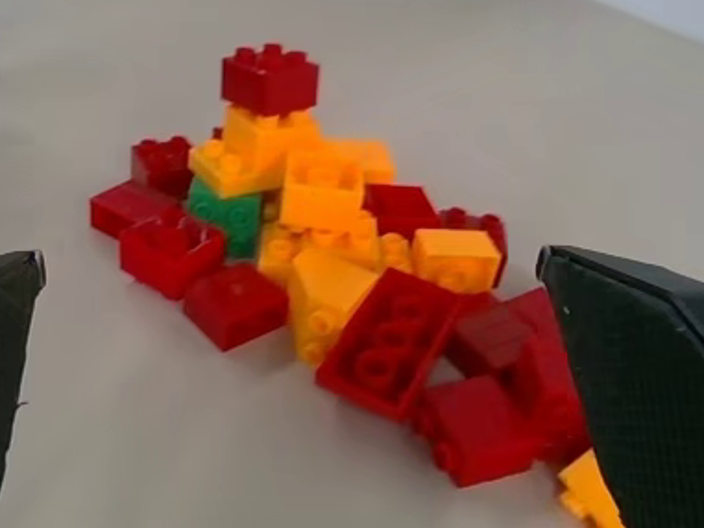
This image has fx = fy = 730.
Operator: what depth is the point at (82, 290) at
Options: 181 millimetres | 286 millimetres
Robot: 286 millimetres
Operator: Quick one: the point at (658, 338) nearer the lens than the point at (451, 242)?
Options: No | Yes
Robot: Yes
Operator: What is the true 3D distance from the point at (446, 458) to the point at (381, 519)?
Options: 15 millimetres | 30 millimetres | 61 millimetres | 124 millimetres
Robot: 30 millimetres
